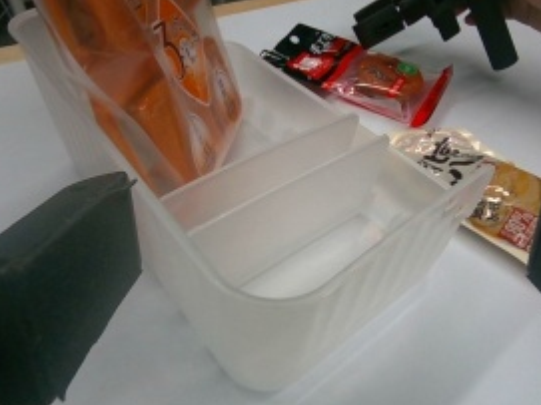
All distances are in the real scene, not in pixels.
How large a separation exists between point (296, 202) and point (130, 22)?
0.106 meters

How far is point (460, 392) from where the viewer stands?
0.195 m

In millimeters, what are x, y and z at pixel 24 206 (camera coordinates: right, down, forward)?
(-147, 2, 272)

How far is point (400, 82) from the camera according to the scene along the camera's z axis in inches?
14.03

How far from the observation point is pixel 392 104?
34.3 cm

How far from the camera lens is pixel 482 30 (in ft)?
1.173

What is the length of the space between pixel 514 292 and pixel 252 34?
1.159ft

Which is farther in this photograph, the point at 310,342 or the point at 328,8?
the point at 328,8

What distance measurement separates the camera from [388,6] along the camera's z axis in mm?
360

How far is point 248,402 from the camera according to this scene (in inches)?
7.52

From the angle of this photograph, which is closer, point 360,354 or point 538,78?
point 360,354

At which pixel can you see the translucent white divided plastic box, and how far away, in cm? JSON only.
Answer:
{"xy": [302, 256], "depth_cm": 24.9}

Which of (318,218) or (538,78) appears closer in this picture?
(318,218)

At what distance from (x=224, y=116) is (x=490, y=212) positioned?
0.577ft

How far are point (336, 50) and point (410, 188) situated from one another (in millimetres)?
212

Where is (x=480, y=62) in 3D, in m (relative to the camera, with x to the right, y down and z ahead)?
(0.221, -0.148, 0.440)

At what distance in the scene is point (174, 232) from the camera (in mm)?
141

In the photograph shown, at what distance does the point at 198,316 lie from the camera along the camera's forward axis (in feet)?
0.592
